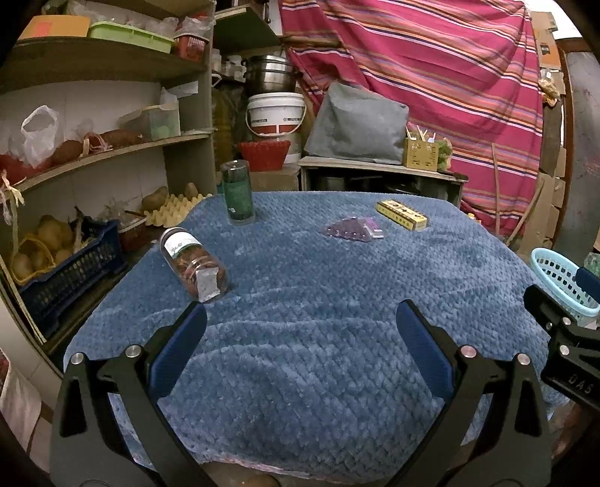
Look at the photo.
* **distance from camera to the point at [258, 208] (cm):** 53.6
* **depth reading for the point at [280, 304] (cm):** 25.8
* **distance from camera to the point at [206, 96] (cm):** 73.6
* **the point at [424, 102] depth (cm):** 102.1
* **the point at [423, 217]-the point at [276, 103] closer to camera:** point at [423, 217]
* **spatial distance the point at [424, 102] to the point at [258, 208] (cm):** 118.2
